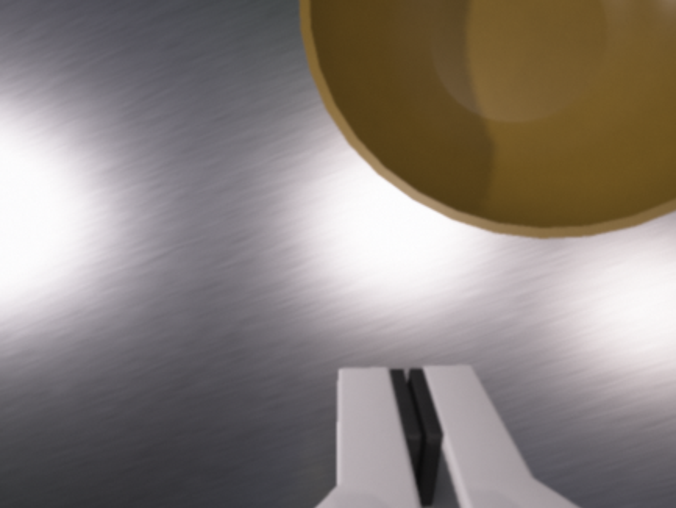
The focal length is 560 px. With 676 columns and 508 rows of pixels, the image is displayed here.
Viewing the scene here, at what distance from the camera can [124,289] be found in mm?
215

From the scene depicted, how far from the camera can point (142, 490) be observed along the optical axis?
0.701ft

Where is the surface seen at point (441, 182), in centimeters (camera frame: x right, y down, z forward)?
(3.2, -2.3, 18.2)

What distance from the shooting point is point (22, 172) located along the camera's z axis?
218mm

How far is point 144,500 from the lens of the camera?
8.41 inches

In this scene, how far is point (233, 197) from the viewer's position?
0.697 feet

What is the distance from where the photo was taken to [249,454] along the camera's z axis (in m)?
0.211

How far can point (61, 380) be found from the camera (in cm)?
21.6

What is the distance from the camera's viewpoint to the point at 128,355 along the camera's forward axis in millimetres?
215

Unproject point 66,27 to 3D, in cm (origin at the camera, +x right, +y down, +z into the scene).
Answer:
(-10.8, -9.0, 21.8)
